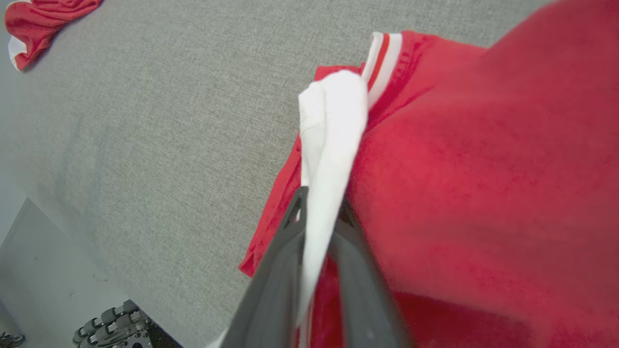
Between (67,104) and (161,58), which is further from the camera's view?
(67,104)

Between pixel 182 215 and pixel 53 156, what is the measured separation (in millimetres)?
185

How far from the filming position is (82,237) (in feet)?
0.686

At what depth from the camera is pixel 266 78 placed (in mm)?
164

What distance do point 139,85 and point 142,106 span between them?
0.023 m

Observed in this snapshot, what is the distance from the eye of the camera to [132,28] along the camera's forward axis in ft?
0.729

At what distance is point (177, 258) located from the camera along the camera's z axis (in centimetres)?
16.7

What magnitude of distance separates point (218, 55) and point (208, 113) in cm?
4.7

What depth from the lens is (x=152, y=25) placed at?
0.213 metres

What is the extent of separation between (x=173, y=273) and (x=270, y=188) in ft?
0.319

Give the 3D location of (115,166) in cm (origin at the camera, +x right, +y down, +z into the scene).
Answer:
(-16.3, -0.6, 19.7)

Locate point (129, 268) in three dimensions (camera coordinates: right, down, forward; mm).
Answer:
(-141, 75, 184)

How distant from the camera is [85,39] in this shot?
0.810 ft

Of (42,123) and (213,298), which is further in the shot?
(42,123)

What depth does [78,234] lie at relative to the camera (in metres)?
0.212

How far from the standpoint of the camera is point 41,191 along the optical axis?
234 millimetres

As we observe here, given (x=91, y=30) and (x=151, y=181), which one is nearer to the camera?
(x=151, y=181)
